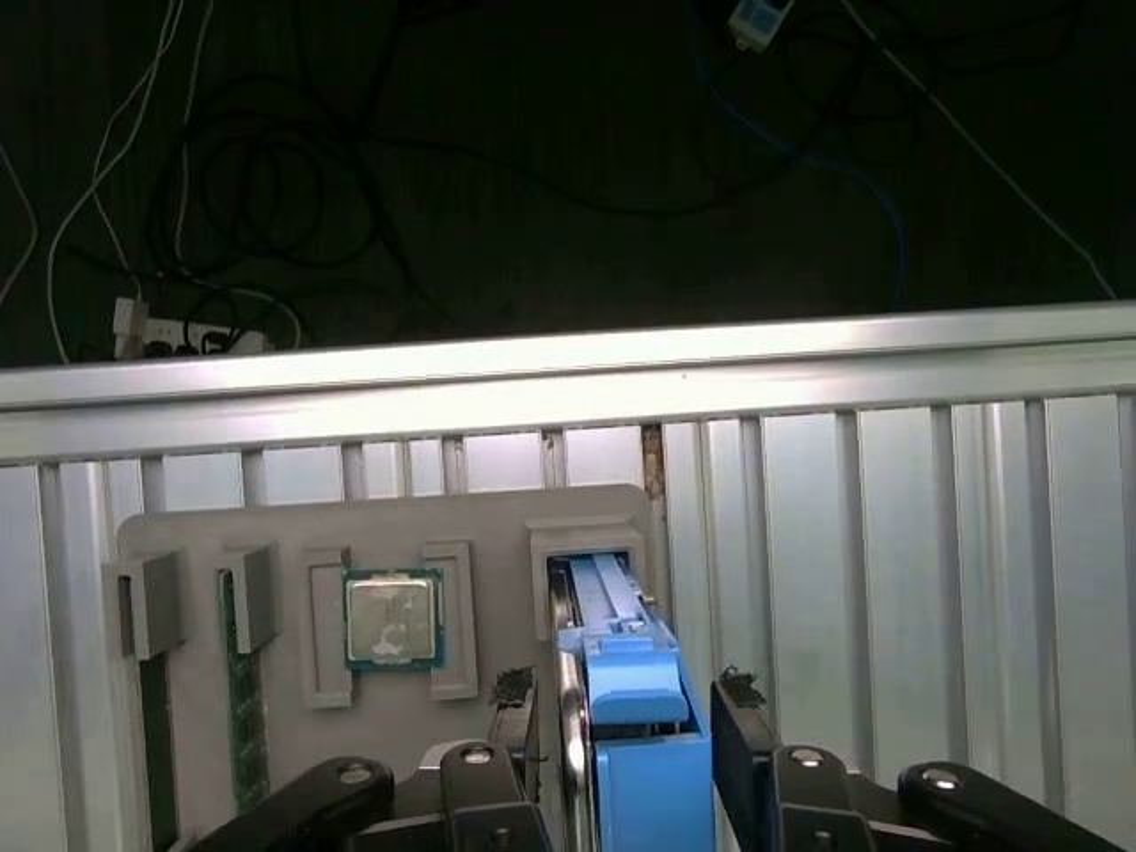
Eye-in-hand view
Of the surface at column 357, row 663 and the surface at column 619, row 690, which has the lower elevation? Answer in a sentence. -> The one that's lower is the surface at column 357, row 663.
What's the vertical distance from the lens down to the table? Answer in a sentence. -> The camera is 27.9 cm above the table.
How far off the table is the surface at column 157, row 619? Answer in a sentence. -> The surface at column 157, row 619 is 2.5 cm above the table.
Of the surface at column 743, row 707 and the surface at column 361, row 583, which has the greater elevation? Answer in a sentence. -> Of the surface at column 743, row 707 and the surface at column 361, row 583, the surface at column 743, row 707 is higher.
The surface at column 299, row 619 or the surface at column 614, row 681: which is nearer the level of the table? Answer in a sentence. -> Of the surface at column 299, row 619 and the surface at column 614, row 681, the surface at column 299, row 619 is lower.
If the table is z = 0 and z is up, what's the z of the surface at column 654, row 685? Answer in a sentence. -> Measured up from the table, the surface at column 654, row 685 is at 15.5 cm.
